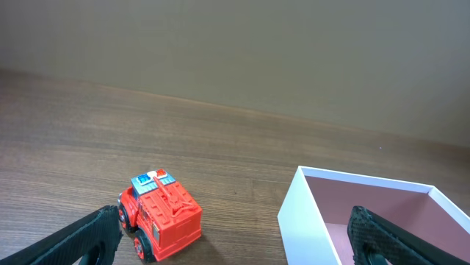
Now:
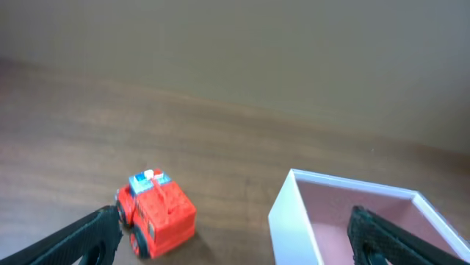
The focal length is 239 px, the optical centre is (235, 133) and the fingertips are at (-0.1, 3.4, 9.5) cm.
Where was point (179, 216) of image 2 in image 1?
[184, 217]
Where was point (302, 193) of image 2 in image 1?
[313, 190]
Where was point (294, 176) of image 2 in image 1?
[302, 173]
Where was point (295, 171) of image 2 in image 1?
[304, 168]
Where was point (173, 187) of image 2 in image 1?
[177, 187]
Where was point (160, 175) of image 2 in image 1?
[163, 176]
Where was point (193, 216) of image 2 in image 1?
[199, 217]
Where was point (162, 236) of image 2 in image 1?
[167, 238]
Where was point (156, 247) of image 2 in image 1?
[161, 250]
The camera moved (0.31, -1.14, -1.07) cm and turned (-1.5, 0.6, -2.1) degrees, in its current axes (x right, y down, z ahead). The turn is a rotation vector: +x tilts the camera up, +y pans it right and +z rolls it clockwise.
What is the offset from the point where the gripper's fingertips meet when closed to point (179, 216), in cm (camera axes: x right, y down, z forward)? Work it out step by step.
In image 1: (184, 217)
Lens distortion: small
Without the rotation = (184, 217) rotated by (1.5, -0.6, 2.1) degrees = (179, 208)
Parallax in y = 208 - 216 = -8 px, too small to triangulate
Depth by eye ≈ 21.6 cm
Right of the camera = (x - centre x) * depth / focal length = (179 - 235) * 21.6 / 239 = -5.1 cm
Down from the camera = (y - centre y) * depth / focal length = (216 - 133) * 21.6 / 239 = 7.5 cm
Offset = (right, down, depth) - fingertips = (-5.1, 7.5, 21.6) - (-0.1, 3.4, 9.5) = (-5.0, 4.1, 12.1) cm
Would the fingertips close on that exact spot? no
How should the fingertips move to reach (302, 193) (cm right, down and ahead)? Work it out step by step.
In image 1: (313, 190)
Lens distortion: small
Without the rotation = (313, 190) rotated by (1.5, -0.6, 2.1) degrees = (308, 186)
Parallax in y = 186 - 193 = -7 px, too small to triangulate
Depth by eye ≈ 31.2 cm
Right of the camera ≈ 8.9 cm
Down from the camera ≈ 7.9 cm
Offset = (right, down, depth) - fingertips = (8.9, 7.9, 31.2) - (-0.1, 3.4, 9.5) = (9.0, 4.5, 21.7) cm
Would the fingertips close on that exact spot? no
